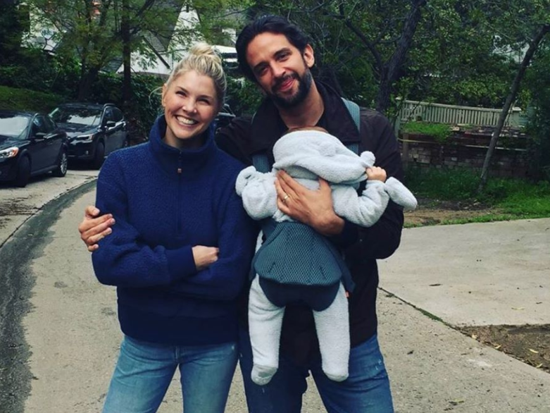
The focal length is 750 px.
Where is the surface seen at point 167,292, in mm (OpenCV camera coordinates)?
(-371, 295, 2596)

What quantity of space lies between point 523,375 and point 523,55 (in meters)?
10.4

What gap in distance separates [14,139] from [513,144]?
9150 mm

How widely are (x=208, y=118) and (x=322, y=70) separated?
1006 cm

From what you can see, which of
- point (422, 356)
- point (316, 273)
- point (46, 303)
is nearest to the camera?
point (316, 273)

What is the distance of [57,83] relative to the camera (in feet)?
86.5

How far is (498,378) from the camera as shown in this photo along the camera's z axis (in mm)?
4586

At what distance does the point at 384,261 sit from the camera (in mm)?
7980

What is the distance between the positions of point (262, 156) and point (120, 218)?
0.54m

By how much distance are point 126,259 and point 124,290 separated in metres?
0.23

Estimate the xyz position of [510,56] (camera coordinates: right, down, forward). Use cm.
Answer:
(432, -275, 1378)

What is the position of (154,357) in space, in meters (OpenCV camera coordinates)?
(-0.42, 0.53, 2.65)

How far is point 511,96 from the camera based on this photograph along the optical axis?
513 inches

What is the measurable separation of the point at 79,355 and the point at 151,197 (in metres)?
2.79

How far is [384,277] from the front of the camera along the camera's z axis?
286 inches

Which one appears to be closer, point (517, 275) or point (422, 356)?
point (422, 356)

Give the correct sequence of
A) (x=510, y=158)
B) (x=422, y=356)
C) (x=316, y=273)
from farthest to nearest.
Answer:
(x=510, y=158) > (x=422, y=356) > (x=316, y=273)

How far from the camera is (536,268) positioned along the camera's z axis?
741 centimetres

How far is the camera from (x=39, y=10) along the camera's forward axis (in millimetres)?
22641

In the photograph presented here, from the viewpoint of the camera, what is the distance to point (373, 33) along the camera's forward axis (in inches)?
498

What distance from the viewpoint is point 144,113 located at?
27.5 meters

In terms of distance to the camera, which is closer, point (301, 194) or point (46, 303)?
point (301, 194)

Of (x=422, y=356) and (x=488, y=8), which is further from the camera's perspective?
(x=488, y=8)
